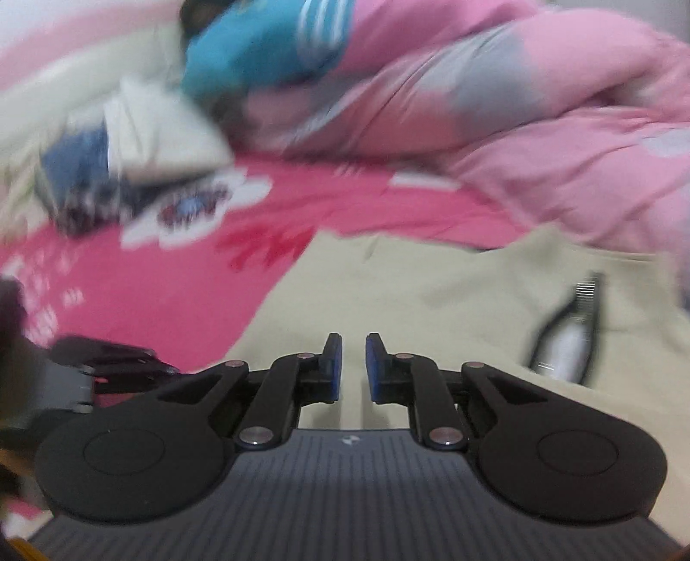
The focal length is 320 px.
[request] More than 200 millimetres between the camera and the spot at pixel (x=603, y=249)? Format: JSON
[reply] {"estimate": true}
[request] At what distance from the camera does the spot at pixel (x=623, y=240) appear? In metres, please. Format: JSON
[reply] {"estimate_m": 0.241}
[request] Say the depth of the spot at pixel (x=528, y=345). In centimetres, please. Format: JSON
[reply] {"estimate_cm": 20.1}
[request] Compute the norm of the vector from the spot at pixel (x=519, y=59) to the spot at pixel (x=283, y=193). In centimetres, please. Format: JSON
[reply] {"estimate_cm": 37.9}
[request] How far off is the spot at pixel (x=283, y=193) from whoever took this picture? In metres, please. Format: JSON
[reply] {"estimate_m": 0.426}
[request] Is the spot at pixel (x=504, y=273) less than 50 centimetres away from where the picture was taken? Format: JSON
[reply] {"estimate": true}
